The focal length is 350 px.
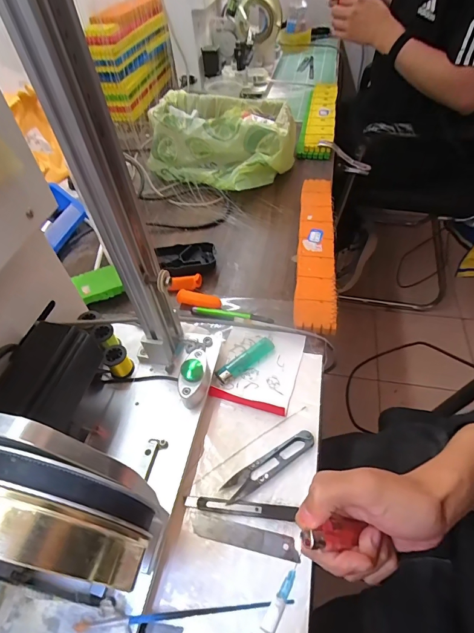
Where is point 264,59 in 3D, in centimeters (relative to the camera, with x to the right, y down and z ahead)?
(7.8, -73.1, 100.3)

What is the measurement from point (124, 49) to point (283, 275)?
28.56 inches

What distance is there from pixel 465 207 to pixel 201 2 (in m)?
0.851

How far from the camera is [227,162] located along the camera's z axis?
676 millimetres

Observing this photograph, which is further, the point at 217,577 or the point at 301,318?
the point at 301,318

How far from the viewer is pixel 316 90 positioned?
0.897 m

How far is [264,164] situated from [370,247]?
803mm

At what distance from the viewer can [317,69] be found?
111.1 cm

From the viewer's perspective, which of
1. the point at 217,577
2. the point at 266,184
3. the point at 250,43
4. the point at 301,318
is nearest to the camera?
the point at 217,577

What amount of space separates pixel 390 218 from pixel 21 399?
4.982 feet

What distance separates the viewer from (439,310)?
1245 millimetres

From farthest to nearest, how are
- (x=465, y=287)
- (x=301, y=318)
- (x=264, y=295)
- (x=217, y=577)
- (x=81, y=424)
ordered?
(x=465, y=287), (x=264, y=295), (x=301, y=318), (x=81, y=424), (x=217, y=577)

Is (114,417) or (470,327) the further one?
(470,327)

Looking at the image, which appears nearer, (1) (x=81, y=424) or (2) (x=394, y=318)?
(1) (x=81, y=424)

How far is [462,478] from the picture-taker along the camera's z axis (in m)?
0.252

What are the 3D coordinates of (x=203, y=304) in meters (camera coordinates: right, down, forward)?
(-0.046, -0.016, 0.484)

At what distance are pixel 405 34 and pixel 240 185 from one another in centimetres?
53.2

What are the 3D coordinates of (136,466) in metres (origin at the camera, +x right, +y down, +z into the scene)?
(-0.094, 0.141, 0.331)

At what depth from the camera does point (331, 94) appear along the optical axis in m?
0.863

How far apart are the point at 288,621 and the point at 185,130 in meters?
0.700

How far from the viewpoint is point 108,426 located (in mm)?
365

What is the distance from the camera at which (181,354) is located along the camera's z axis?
0.417 m

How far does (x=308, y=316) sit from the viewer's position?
45.6 centimetres
